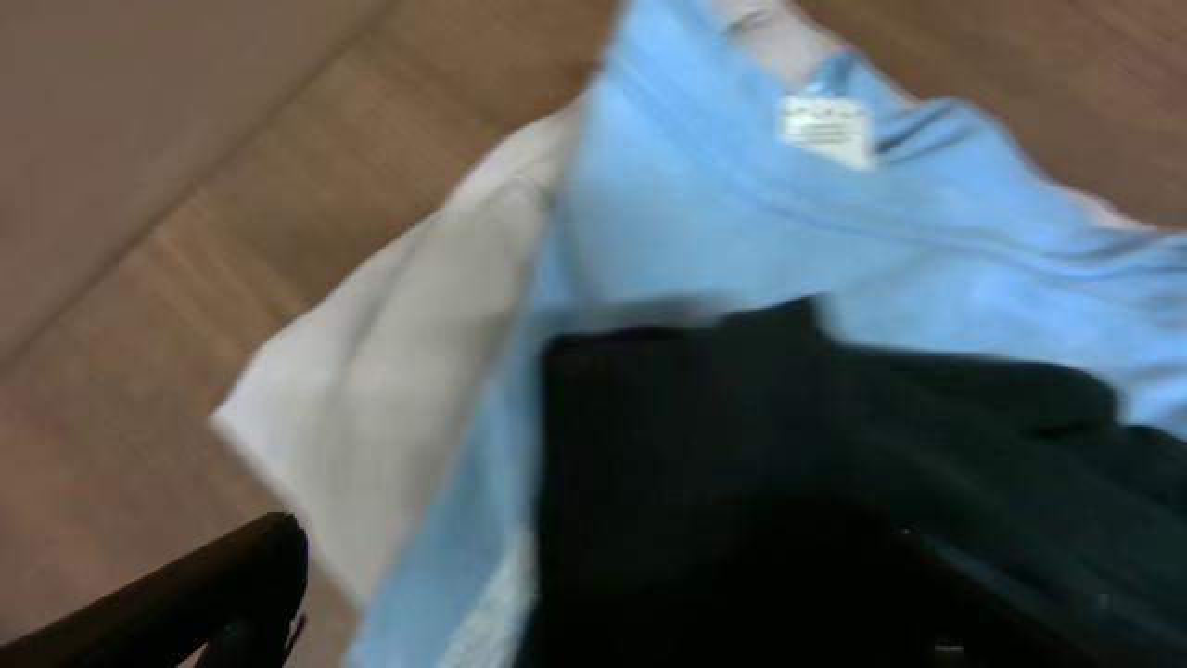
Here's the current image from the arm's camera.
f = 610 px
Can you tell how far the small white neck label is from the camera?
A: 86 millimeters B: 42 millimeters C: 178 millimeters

C

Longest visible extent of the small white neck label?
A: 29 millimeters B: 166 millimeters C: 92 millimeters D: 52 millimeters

A

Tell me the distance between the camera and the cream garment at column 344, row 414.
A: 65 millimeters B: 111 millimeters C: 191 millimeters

C

